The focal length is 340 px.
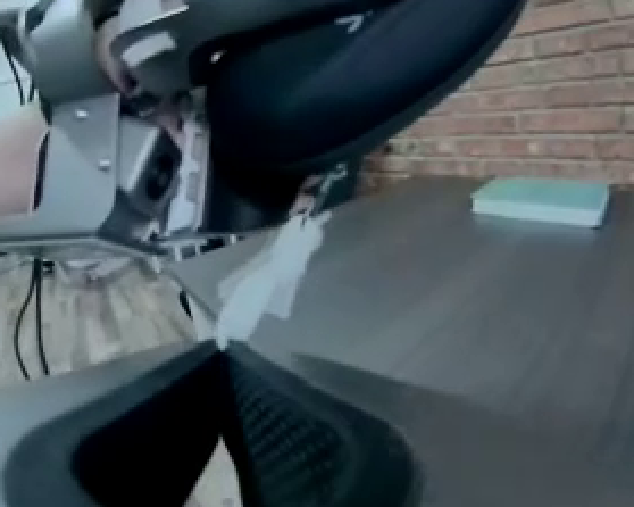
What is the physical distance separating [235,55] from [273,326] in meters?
0.371

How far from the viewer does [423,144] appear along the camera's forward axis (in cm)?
101.7

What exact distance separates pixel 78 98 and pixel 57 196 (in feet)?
0.132

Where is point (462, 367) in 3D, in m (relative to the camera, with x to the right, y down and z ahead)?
(0.143, 0.113, 0.344)

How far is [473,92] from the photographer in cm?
84.2

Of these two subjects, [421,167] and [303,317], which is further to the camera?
[421,167]

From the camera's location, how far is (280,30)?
10.8cm

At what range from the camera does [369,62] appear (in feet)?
0.366

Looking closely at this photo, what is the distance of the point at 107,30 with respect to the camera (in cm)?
9.6

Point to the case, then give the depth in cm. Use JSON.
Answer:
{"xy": [373, 55], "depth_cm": 11.1}

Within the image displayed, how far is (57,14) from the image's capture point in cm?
8.1

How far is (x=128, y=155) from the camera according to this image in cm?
10.8

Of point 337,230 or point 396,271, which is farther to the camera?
point 337,230

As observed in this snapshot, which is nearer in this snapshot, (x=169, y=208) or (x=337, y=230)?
(x=169, y=208)

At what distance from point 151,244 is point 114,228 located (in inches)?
0.71

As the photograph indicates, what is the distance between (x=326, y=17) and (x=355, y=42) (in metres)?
0.015

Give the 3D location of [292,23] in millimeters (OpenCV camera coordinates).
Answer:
(-6, -82, 106)

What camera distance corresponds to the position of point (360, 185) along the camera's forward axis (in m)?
1.266

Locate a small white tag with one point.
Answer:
[267, 280]
